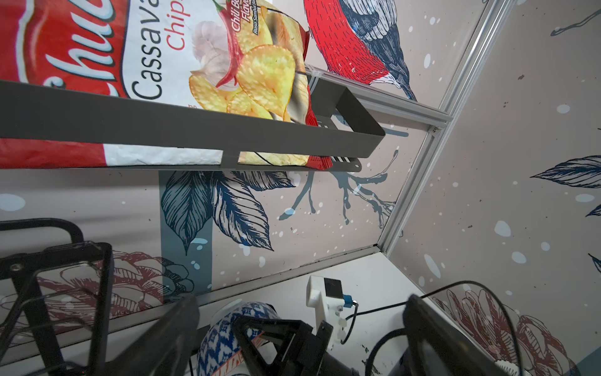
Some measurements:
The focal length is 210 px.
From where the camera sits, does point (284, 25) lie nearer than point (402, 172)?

Yes.

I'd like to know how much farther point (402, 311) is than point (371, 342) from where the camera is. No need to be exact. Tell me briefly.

Around 3 inches, I think.

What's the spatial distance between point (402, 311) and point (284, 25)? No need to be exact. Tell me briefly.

Looks like 23 inches.

